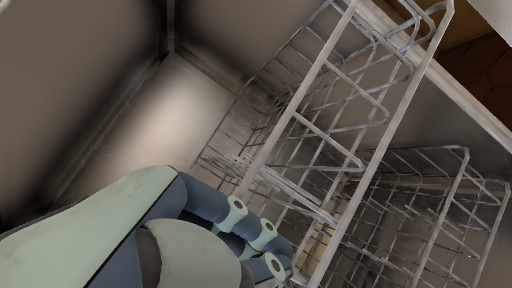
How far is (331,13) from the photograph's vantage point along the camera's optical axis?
0.339 m

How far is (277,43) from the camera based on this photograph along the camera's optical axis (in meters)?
0.457

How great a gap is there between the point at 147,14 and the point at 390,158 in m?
0.568

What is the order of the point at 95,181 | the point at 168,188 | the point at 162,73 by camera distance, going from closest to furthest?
the point at 168,188
the point at 95,181
the point at 162,73

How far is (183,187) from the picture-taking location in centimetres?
10.9

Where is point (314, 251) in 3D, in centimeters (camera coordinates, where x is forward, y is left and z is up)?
(81.5, -17.5, -32.2)

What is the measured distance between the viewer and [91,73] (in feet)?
1.375

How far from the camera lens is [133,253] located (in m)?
0.067

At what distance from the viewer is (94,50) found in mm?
384

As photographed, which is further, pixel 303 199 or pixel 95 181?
pixel 95 181

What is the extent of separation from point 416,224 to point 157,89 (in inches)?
27.33

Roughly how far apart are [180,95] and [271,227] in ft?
2.123

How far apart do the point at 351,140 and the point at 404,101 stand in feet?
1.454

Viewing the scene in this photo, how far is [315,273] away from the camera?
7.05 inches

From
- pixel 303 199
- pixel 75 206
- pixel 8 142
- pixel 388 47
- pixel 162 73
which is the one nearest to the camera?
pixel 75 206

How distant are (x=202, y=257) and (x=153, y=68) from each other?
71.2 centimetres

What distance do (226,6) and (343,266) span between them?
65.0cm

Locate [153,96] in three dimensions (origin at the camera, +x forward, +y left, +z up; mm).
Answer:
(710, 267, 124)

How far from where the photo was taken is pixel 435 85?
0.351m

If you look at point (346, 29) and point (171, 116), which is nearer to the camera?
point (346, 29)

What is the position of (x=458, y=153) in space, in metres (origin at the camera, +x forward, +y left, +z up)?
(0.452, -0.337, -0.016)

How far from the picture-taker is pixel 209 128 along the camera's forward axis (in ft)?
2.455
